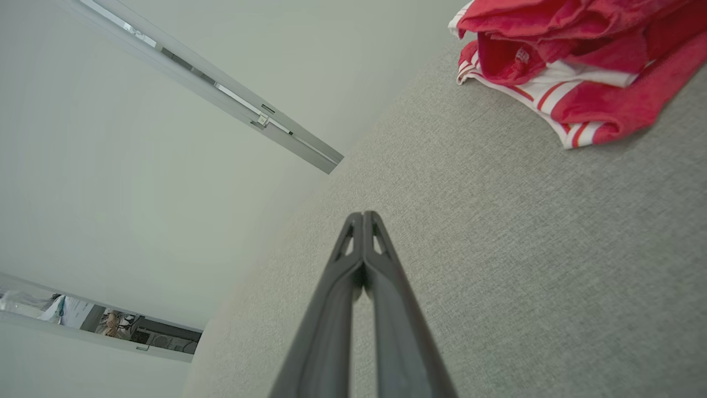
Find the distance between the surface at x=273, y=29 and the camera.
Answer: 60.5 cm.
Is it the surface at x=316, y=251 or the garment located at x=580, y=61 that's closer to the camera?
Answer: The garment located at x=580, y=61.
What's the depth to the surface at x=597, y=140?
Answer: 14.6 cm.
From the camera's viewpoint, is the surface at x=645, y=68 closer in than the surface at x=185, y=224?
Answer: Yes.
For the surface at x=470, y=279 and the surface at x=428, y=121, whose distance to the camera is larger?
Answer: The surface at x=428, y=121.
What's the straight distance from the surface at x=645, y=68 over to the surface at x=428, y=121?
Answer: 17.4 cm.
